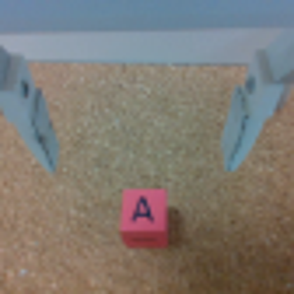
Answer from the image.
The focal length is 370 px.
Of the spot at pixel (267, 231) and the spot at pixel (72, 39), the spot at pixel (72, 39) is higher.
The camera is 290 mm above the table.
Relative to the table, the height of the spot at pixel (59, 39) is 22 mm.
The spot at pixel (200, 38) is 24 mm above the table.
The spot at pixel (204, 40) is 22 mm above the table.
